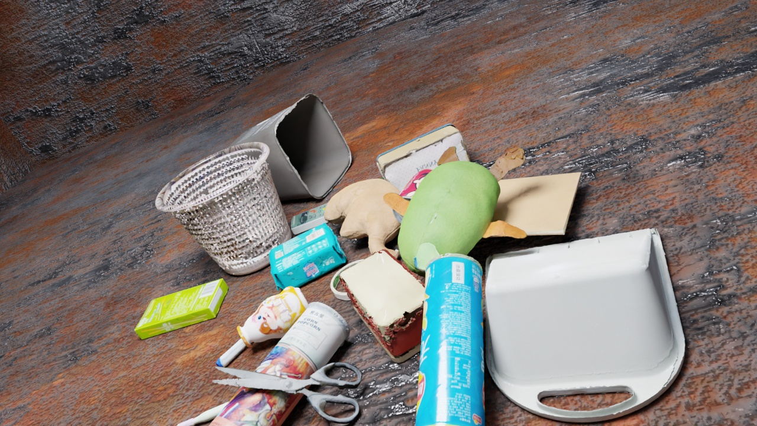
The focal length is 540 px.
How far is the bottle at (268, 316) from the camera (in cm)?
81.2
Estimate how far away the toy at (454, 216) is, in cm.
78.4
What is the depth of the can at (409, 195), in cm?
90.1
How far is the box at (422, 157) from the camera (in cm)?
104.4
